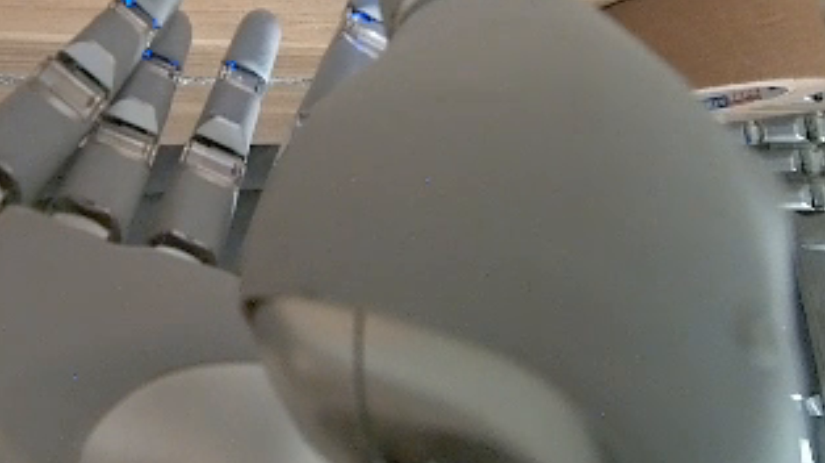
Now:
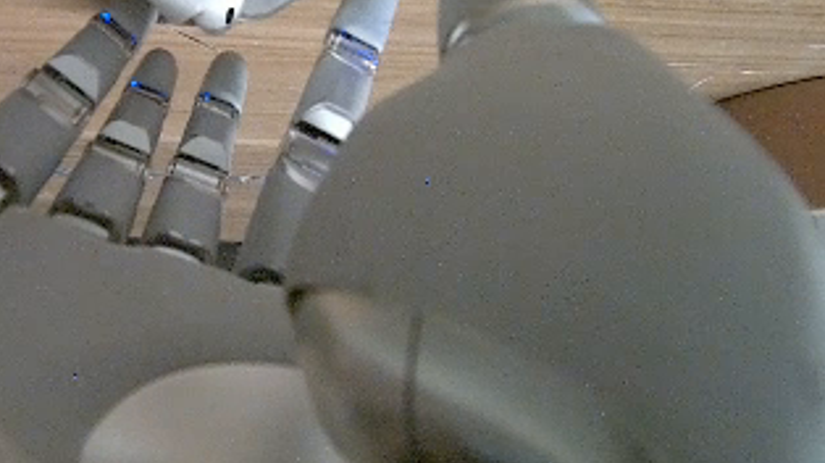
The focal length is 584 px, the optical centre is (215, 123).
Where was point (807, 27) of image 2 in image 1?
out of view
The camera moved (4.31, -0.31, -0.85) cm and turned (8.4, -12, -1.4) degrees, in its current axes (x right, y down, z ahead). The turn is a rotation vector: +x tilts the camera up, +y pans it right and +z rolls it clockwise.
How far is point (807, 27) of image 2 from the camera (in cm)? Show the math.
Match in image 1: out of view, so can't triangulate
Depth ~ 20.5 cm
